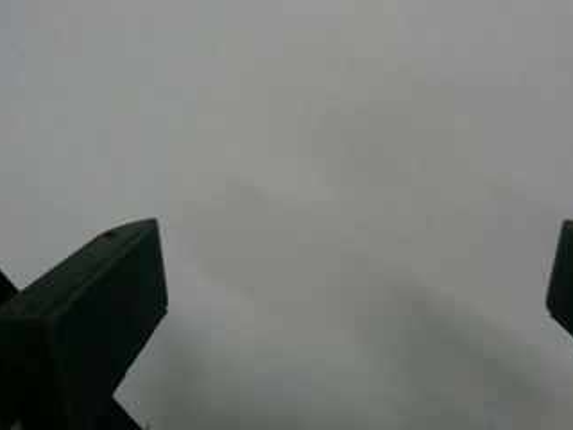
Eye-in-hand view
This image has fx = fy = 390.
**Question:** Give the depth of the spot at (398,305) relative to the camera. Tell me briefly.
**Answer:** Along the camera's viewing axis, the spot at (398,305) is 0.14 m out.

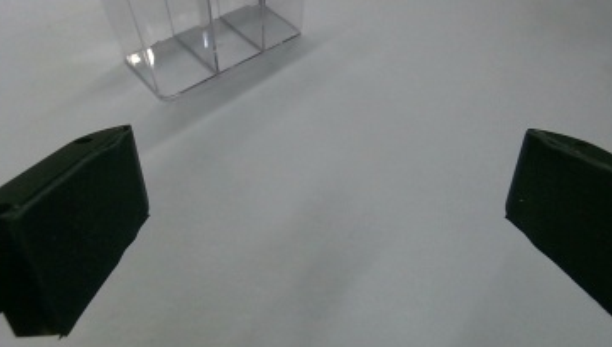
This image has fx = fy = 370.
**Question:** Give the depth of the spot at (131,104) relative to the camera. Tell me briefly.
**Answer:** Along the camera's viewing axis, the spot at (131,104) is 0.24 m out.

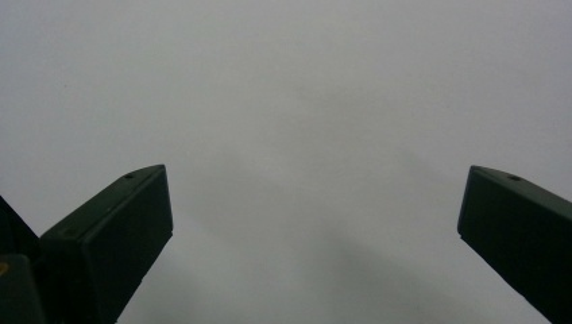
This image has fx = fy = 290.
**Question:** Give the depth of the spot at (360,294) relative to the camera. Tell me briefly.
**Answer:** Along the camera's viewing axis, the spot at (360,294) is 0.14 m out.

